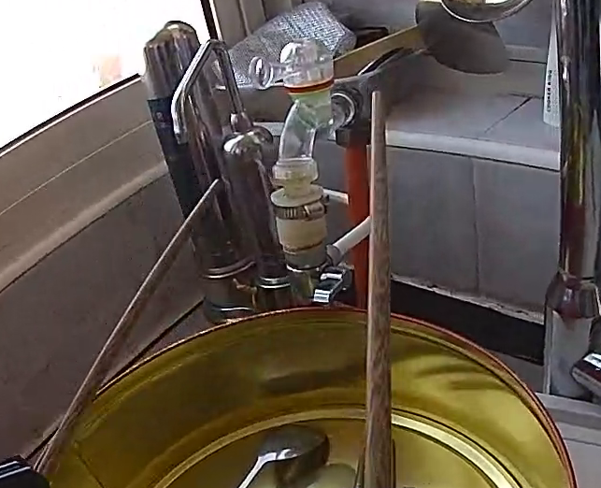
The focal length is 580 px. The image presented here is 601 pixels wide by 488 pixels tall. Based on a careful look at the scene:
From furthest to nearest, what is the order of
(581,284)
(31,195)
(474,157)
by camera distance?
(31,195) > (474,157) > (581,284)

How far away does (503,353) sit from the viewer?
0.46 m

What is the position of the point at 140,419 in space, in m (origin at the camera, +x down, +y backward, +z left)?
(0.105, -0.336, 0.102)

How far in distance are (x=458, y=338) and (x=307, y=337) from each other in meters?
0.10

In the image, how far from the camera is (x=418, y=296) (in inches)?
21.72

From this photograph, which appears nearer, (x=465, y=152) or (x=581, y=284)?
(x=581, y=284)

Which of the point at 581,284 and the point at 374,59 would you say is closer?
the point at 581,284

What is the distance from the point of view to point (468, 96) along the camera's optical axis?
1.809 ft

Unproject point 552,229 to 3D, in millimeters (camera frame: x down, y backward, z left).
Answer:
(-17, -433, -202)

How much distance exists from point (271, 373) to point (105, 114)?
13.41 inches

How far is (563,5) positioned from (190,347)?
0.919 ft

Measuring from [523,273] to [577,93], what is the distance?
24.7 cm

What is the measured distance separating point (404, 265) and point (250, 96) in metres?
0.23

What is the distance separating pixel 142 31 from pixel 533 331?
513 mm

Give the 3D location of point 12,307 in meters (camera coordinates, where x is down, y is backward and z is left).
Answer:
(0.045, -0.475, 0.265)

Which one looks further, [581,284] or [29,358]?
[29,358]

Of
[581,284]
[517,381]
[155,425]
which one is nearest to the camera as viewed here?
[517,381]

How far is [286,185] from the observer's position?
317 mm

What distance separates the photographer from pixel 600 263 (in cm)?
29.8

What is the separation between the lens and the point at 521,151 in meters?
0.43

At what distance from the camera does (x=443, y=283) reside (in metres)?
0.54

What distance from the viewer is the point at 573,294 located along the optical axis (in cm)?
31.0

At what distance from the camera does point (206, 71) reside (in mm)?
486
